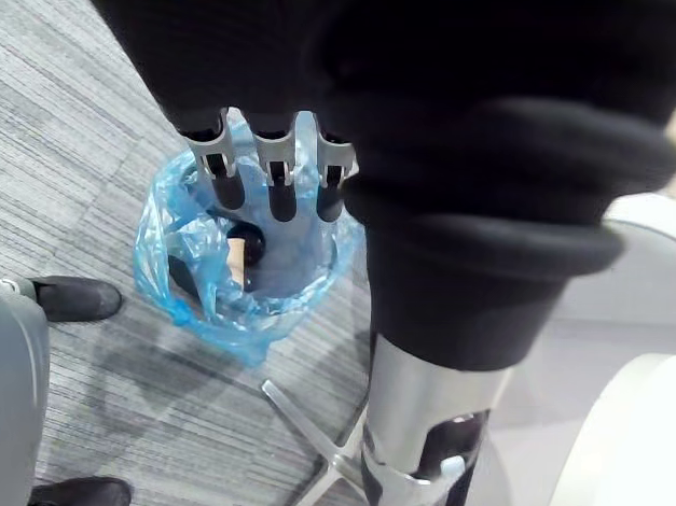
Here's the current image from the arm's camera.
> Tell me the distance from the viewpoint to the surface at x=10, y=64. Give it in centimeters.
48 cm
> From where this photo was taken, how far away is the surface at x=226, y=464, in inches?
23 in
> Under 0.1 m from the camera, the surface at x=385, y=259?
yes
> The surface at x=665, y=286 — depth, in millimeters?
535 mm
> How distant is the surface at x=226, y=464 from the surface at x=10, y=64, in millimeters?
736 mm
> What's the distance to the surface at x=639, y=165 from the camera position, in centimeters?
5 cm
